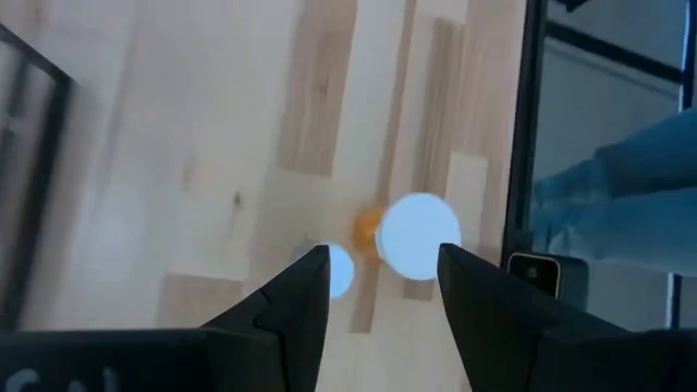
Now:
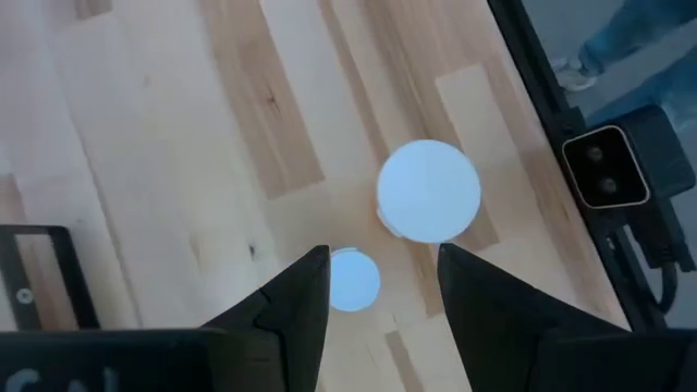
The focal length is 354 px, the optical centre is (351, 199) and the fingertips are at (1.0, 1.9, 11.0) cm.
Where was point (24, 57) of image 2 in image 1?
out of view
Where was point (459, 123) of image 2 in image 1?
[450, 196]
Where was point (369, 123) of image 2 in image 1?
[388, 153]
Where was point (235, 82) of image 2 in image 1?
[303, 56]
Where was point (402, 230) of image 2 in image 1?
[389, 257]
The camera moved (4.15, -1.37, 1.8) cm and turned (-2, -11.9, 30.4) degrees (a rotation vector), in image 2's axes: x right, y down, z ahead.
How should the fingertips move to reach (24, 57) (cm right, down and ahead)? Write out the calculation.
Match in image 1: out of view, so can't triangulate
Estimated depth ≈ 22.2 cm
Right of the camera ≈ -20.8 cm
Down from the camera ≈ -9.0 cm
Offset = (right, down, depth) - fingertips = (-20.8, -9.0, 22.2) - (1.0, 1.9, 11.0) = (-21.8, -10.9, 11.2) cm
If I closed now, would that point be between the fingertips? no
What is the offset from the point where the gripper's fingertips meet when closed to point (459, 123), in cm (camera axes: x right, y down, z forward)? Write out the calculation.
Match in image 1: (450, 196)
Lens distortion: small
Without the rotation = (450, 196) rotated by (2, 11.9, -30.4) degrees = (512, 109)
Shift in x = 512 - 459 = 53 px
Pixels from centre = 512 - 351 = 161 px
Depth = (focal length · move right - pixels from centre · move ahead) / shift = (354 · 4.15 - 161 · 1.8) / 53 = (1469.1 - 289.8) / 53 = 1179.3 / 53 = 22.3 cm
Right of the camera = (x - centre x) · depth / focal length = (459 - 351) · 22.3 / 354 = 6.8 cm
Down from the camera = (y - centre y) · depth / focal length = (123 - 199) · 22.3 / 354 = -4.8 cm
Offset = (right, down, depth) - fingertips = (6.8, -4.8, 22.3) - (1.0, 1.9, 11.0) = (5.8, -6.7, 11.3) cm
If I closed now, would that point be between the fingertips? no
